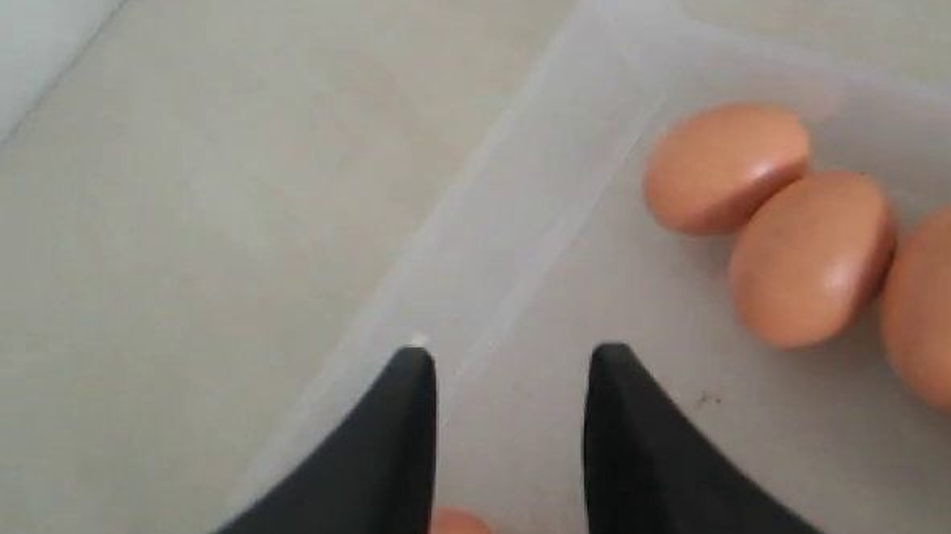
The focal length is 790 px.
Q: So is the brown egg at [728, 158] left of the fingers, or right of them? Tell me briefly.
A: Right, I think.
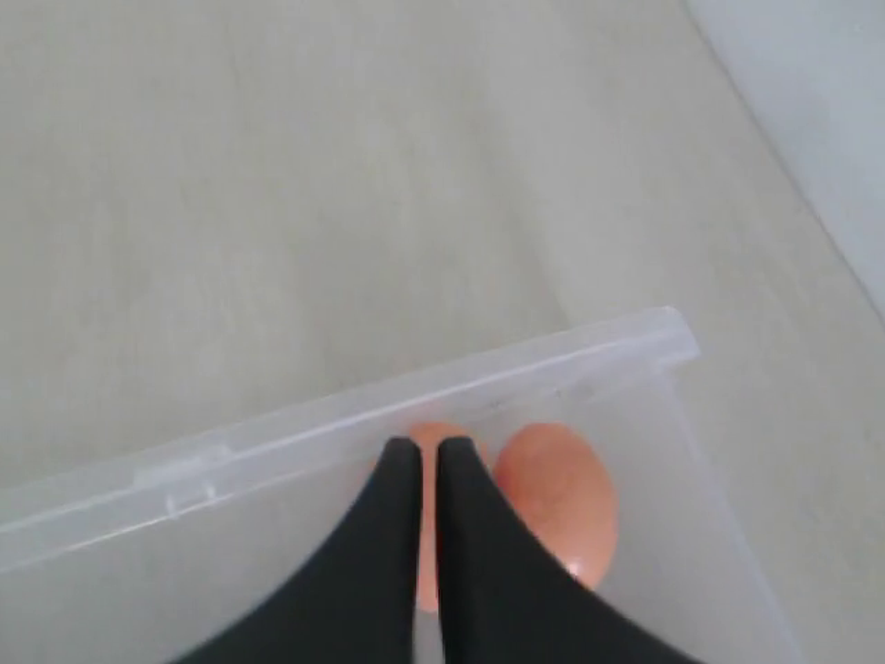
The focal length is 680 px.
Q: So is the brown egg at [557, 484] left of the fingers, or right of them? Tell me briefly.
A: Right, I think.
